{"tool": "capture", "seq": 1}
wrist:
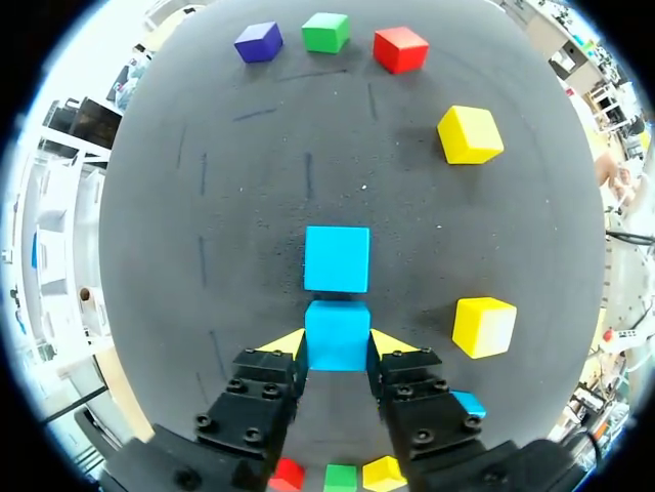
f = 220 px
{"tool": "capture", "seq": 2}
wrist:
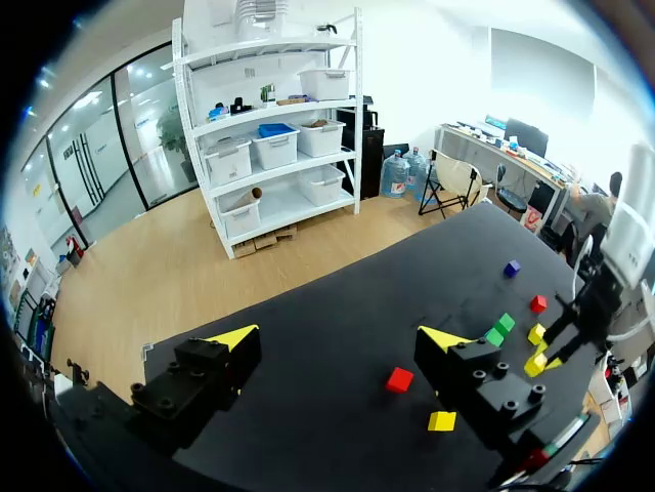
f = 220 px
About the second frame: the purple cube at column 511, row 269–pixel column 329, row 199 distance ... 1451 millimetres
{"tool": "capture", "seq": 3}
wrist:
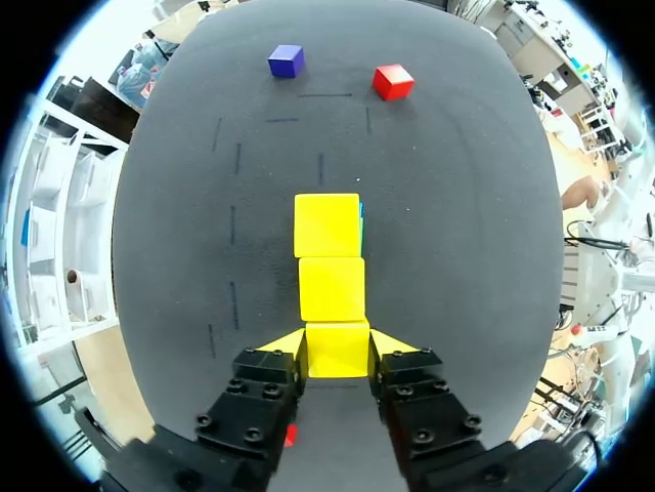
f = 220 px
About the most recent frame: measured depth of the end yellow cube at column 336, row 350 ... 98 millimetres
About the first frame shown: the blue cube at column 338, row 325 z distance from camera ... 97 millimetres
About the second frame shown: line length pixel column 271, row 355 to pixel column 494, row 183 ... 3233 millimetres
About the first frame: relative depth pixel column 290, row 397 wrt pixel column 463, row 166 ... -56 millimetres
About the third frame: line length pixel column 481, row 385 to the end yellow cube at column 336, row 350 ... 246 millimetres
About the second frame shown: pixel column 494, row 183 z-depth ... 2301 millimetres
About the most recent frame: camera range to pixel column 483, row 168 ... 193 millimetres
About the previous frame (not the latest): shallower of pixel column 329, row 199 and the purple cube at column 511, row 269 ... the purple cube at column 511, row 269
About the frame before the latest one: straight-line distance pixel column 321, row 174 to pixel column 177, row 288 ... 1442 millimetres
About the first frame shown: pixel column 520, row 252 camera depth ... 119 millimetres
